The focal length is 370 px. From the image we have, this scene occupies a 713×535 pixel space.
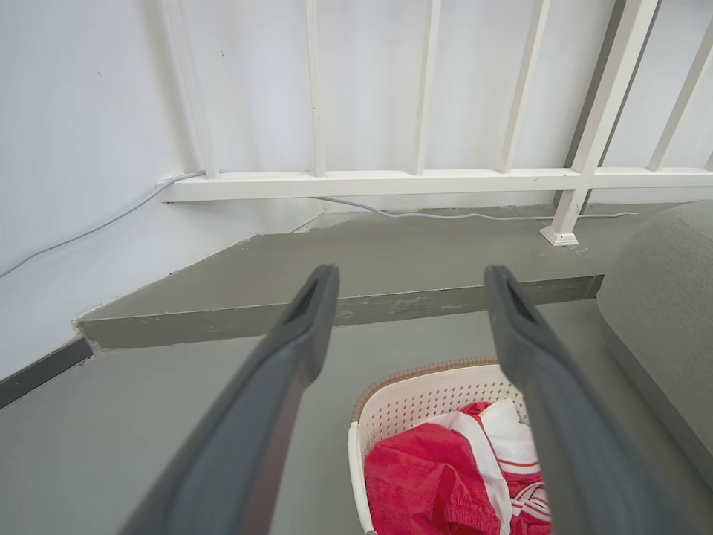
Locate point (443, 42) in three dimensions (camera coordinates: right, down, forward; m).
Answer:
(0.194, -0.510, 0.779)

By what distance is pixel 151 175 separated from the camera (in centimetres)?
63.8

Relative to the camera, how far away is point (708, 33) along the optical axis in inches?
23.72

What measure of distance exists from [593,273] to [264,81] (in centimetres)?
80.7

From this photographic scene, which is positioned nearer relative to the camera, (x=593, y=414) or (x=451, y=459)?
(x=593, y=414)

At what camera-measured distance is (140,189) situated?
0.632m

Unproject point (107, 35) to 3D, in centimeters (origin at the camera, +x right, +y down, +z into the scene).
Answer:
(-33.9, -31.6, 50.3)

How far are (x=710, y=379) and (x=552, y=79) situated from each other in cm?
77.5

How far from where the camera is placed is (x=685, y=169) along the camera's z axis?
2.588 feet

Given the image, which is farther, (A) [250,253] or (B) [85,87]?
(A) [250,253]

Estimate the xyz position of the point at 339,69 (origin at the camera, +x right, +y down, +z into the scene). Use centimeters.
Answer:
(-3.7, -44.3, 79.8)

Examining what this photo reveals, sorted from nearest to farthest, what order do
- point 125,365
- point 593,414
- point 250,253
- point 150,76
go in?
1. point 593,414
2. point 150,76
3. point 125,365
4. point 250,253

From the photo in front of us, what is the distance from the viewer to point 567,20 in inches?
30.37

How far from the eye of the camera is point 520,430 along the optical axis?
507 mm

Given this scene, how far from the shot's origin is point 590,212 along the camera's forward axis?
0.979 m

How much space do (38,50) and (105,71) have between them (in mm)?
77

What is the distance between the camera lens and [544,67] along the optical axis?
830 mm

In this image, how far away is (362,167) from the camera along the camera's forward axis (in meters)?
0.951

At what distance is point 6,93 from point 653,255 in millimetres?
894

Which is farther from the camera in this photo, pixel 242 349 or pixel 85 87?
pixel 242 349

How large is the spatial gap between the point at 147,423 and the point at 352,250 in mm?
476

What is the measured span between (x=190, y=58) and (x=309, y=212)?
473 mm

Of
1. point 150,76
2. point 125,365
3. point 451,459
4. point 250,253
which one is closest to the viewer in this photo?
point 451,459
